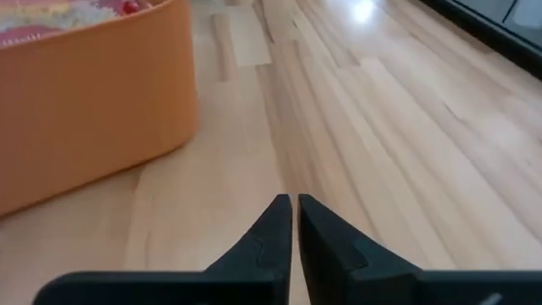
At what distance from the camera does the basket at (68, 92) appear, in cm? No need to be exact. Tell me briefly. About 18 centimetres from the camera.
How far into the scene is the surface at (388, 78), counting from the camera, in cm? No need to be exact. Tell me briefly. 33 centimetres or so.
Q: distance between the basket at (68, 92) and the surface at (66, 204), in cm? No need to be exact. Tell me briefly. It's about 9 centimetres.
